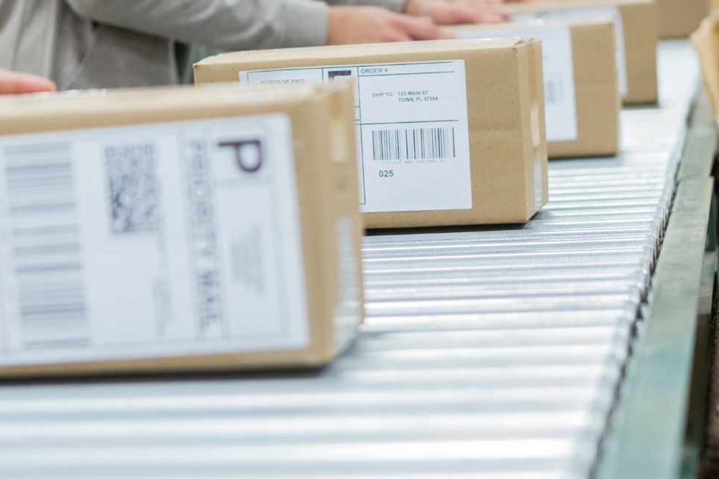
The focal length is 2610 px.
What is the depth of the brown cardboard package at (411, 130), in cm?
168.3
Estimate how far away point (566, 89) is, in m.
1.96
